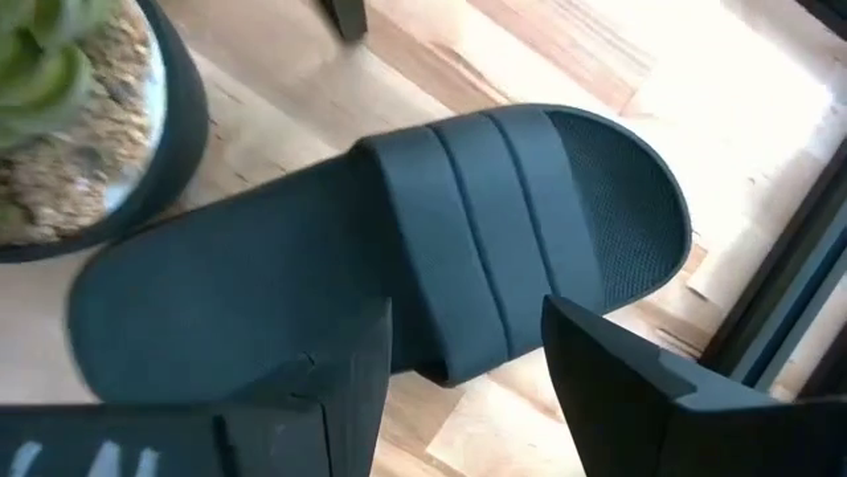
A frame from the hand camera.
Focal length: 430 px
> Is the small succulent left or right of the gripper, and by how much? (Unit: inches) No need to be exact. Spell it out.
Four inches left.
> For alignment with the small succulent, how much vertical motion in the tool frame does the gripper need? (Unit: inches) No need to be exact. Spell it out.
Two inches up.
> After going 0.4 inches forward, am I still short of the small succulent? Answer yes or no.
Yes.
